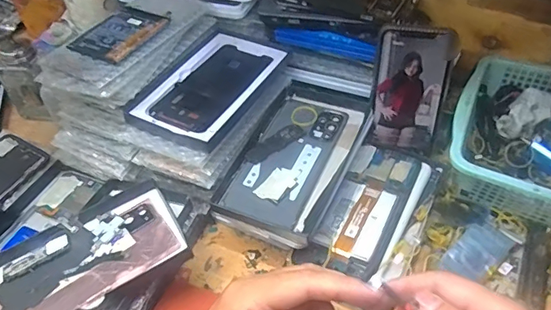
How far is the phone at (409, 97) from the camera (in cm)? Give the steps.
Edge pixels: (423, 27), (399, 149)
True size parallel to the image plane ≈ 13.4 cm
Apparent size = sqrt((423 - 399)^2 + (149 - 27)^2) = 124 px
Focal length ≈ 460 px
Distance from the camera = focal length * true size / apparent size = 460 * 13.4 / 124 = 49.7 cm
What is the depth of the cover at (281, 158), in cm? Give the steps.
Edge pixels: (314, 104), (255, 221)
True size parallel to the image plane ≈ 13.1 cm
Apparent size = sqrt((314 - 255)^2 + (221 - 104)^2) = 131 px
Distance from the camera = focal length * true size / apparent size = 460 * 13.1 / 131 = 46.0 cm
